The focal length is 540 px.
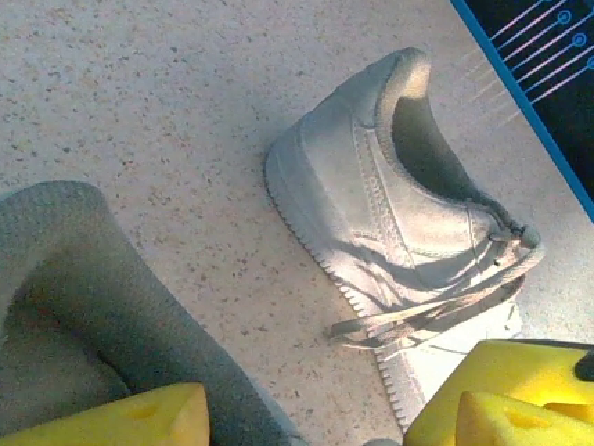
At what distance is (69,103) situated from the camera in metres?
0.276

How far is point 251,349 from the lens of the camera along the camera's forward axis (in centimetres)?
27.7

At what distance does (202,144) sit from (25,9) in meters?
0.113

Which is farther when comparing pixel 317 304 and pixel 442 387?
pixel 317 304

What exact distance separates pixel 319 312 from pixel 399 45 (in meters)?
0.343

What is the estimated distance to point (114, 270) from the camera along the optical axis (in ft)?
0.463

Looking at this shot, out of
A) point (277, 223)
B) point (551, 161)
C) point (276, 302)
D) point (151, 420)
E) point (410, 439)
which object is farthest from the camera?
point (551, 161)

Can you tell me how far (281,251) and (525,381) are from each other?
0.724 feet

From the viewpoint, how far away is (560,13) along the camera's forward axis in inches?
27.76

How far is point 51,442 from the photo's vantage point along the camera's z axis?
0.241 feet

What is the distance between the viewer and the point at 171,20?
1.149ft

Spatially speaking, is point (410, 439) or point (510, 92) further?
point (510, 92)

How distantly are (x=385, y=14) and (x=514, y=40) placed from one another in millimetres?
293

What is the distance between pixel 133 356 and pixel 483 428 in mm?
99

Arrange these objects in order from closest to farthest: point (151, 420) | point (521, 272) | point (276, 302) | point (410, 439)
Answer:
point (151, 420) < point (410, 439) < point (521, 272) < point (276, 302)

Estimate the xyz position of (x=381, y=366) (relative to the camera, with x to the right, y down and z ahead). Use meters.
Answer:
(0.051, 0.087, 0.325)

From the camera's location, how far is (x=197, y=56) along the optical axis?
350 millimetres

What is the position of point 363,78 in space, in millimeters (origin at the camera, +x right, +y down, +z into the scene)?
(36, -78, 290)

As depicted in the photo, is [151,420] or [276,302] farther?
[276,302]

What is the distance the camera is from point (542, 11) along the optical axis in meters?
0.718

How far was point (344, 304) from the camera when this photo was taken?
13.12 inches

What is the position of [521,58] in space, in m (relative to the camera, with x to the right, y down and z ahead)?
(0.321, -0.235, 0.752)

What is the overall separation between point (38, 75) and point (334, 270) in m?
0.191
